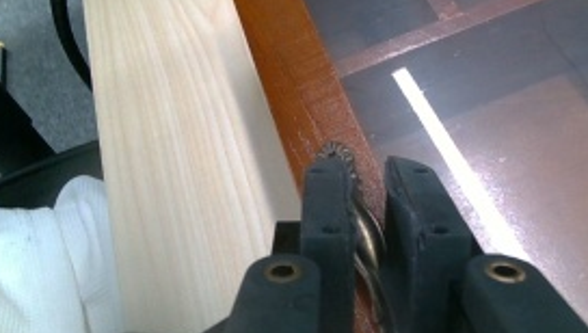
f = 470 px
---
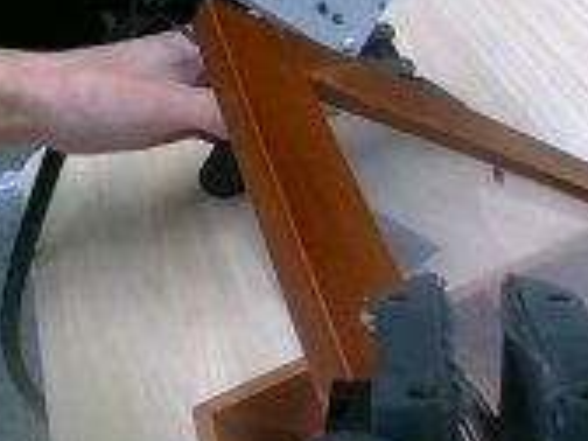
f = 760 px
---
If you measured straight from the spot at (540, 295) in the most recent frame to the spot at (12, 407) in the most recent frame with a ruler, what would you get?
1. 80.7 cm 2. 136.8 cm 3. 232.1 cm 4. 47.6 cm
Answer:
2
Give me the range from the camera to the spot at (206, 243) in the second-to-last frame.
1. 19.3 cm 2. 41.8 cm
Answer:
1
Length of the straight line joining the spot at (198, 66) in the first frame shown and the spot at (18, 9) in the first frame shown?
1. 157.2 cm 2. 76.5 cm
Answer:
1
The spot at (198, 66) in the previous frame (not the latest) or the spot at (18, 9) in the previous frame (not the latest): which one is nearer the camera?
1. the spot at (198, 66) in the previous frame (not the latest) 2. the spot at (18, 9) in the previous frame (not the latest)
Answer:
1
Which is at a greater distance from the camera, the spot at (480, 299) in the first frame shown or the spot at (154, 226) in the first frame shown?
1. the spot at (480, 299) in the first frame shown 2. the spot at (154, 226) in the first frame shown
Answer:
2
